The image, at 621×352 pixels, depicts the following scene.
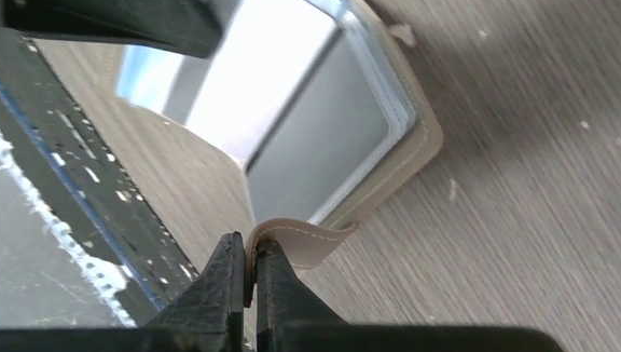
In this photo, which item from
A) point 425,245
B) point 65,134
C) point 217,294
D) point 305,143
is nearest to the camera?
point 217,294

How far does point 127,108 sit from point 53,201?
132 millimetres

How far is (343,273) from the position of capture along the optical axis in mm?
241

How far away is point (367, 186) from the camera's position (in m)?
0.154

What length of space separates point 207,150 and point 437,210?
12.0 cm

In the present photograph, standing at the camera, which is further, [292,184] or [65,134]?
[65,134]

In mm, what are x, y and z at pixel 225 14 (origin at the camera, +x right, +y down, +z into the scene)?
(-34, -63, 183)

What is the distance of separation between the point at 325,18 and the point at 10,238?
1.239 ft

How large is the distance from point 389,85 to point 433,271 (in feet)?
0.311

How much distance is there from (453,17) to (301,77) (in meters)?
0.060

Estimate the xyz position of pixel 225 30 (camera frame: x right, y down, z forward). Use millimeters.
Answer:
(-34, -58, 187)

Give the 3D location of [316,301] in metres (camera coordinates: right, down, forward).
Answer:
(0.001, 0.025, 0.093)

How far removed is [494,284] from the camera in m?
0.205

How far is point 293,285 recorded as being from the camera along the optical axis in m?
0.101

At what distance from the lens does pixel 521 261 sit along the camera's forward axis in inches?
7.68

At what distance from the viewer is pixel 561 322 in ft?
0.653

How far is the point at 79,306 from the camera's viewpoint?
0.395 m

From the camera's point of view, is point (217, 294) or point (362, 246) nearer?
point (217, 294)

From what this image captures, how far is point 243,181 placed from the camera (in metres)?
0.241

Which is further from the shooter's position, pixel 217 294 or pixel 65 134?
pixel 65 134

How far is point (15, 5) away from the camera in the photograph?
151mm

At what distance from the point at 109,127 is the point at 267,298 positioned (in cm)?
22.1

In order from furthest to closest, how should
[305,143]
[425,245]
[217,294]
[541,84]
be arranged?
[425,245], [305,143], [541,84], [217,294]
